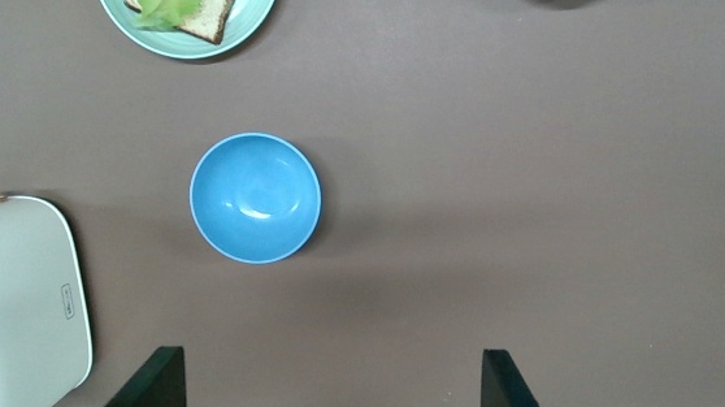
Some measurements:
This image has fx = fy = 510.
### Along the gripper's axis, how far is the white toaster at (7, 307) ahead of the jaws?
around 29.0 cm

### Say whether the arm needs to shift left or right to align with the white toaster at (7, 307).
left

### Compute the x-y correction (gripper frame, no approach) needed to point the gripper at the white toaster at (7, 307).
left 32.4 cm / down 9.1 cm

